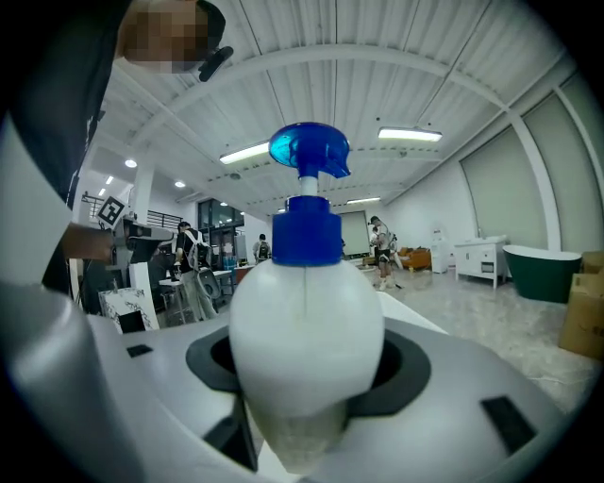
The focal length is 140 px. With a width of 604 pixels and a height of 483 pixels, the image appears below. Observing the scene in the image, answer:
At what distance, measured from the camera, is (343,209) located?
6.361m

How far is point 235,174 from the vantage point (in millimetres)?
2321

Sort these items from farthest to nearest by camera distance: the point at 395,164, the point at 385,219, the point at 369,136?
1. the point at 385,219
2. the point at 395,164
3. the point at 369,136

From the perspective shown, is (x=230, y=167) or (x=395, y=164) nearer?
(x=230, y=167)

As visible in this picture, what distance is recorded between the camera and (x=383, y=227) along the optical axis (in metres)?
2.880

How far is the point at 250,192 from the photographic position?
12.846 ft

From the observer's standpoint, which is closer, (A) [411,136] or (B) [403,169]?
(A) [411,136]

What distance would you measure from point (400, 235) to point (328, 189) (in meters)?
3.252

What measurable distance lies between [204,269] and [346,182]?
4.071 metres

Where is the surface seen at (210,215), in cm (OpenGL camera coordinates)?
(-582.9, 160.0, -790.5)

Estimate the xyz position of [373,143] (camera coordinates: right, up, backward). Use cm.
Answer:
(131.0, 185.2, -224.4)

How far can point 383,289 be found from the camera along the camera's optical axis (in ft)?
8.734

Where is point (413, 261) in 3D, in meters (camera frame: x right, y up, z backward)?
(3.105, -0.587, -3.438)

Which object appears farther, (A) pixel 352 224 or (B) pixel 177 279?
(A) pixel 352 224

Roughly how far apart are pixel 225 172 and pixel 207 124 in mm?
1310

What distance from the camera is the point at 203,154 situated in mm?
1970

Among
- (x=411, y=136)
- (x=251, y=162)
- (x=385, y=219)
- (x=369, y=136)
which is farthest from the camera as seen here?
(x=385, y=219)

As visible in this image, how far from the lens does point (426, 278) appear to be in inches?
104.59

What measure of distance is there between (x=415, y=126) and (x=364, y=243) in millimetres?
5032

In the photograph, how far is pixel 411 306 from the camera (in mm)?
1731

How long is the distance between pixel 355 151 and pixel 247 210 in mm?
4057

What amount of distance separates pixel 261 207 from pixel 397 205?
518.6cm

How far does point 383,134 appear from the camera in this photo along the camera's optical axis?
5.263ft
